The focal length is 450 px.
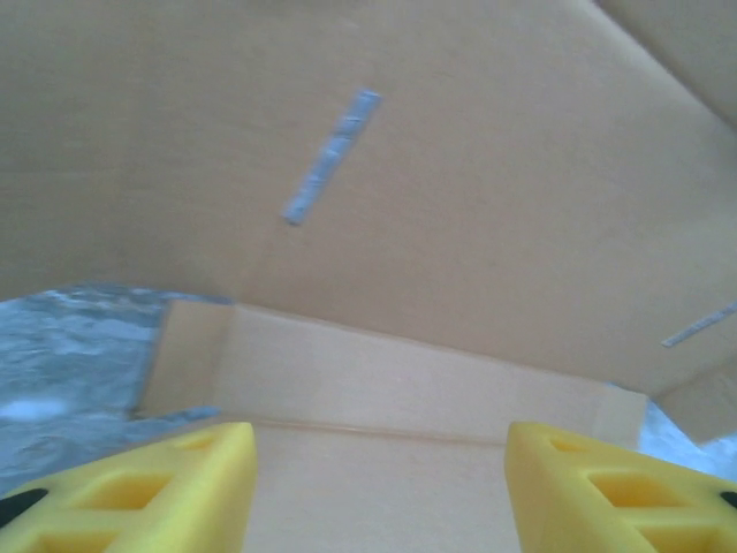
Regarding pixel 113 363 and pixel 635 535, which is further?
pixel 113 363

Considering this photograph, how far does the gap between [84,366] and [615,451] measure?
11.62 inches

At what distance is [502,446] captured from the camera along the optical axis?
12.88 inches

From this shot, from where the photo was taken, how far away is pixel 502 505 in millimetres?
301

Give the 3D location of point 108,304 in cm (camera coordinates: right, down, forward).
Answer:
(-17.7, 1.8, 30.0)

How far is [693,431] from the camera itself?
1.254 feet

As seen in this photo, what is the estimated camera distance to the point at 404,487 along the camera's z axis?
0.29 metres

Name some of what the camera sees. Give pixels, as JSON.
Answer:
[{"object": "paper box", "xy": [461, 173]}]

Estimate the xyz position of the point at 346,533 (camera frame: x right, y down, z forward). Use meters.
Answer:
(-0.017, 0.151, 0.264)

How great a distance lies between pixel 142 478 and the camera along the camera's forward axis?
7.1 centimetres

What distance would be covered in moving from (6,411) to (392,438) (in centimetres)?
22.6

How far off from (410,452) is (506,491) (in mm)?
72

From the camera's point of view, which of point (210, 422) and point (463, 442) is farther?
point (463, 442)

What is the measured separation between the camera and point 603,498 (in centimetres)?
6.1

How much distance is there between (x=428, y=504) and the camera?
0.29 m

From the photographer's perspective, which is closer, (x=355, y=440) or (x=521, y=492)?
(x=521, y=492)

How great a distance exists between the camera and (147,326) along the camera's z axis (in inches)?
11.80
